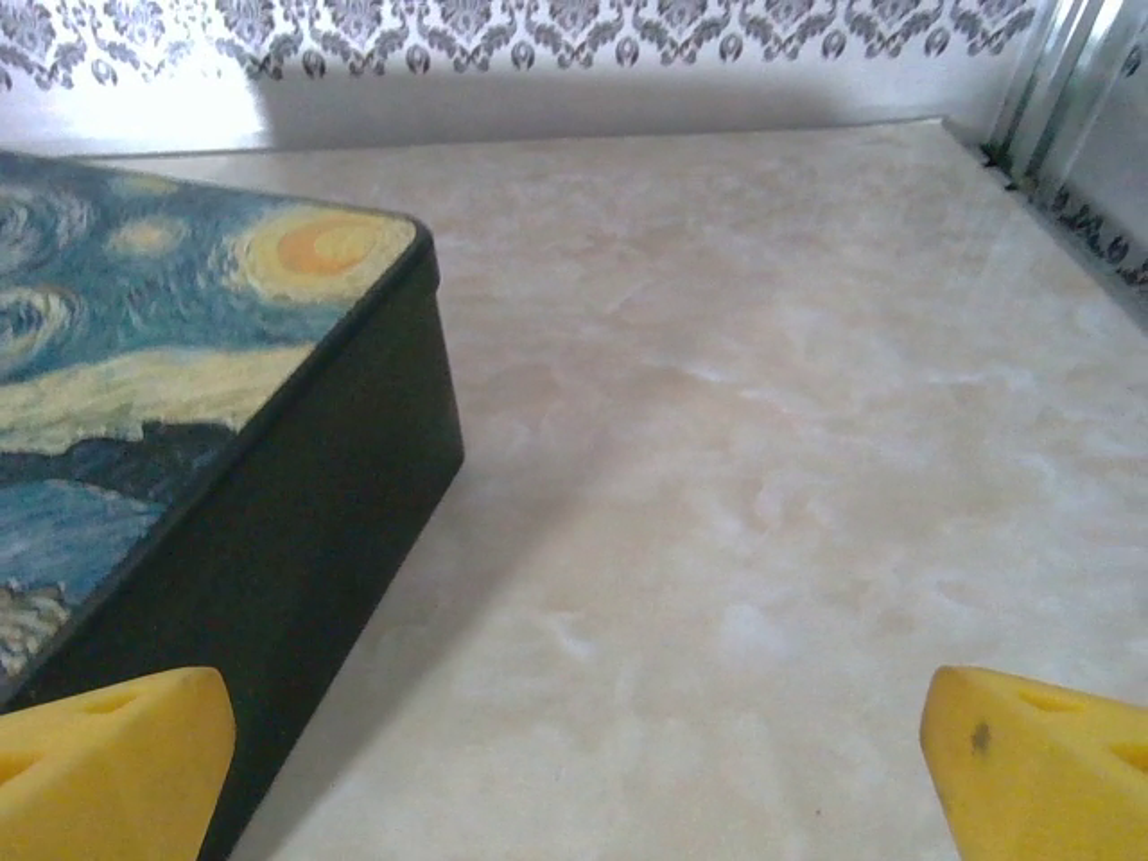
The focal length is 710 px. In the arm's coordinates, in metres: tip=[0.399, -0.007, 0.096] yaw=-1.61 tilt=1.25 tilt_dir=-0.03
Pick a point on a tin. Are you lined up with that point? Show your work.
Tin: at (182, 413)
Where the gripper would land if lowered vertically: below the image
Error right in the image ≈ -0.076 m
Error up in the image ≈ 0.059 m
Image right, in the arm's axes = (cos(yaw), sin(yaw)) = (cos(-1.61), sin(-1.61)) = (-0.039, -0.999)
Image up, in the arm's axes = (-sin(yaw), cos(yaw)) = (0.999, -0.039)
Move = error right × image right + error up × image up = -0.076 × (-0.039, -0.999) + 0.059 × (0.999, -0.039) = (0.062, 0.074) m
Target = tip + move = (0.399, -0.007) + (0.062, 0.074) = (0.461, 0.067) m
Distance to move = √(0.062² + 0.074²) = 0.097 m
Lined up (within 0.02 m)? 0.097 ≥ 0.02, so no
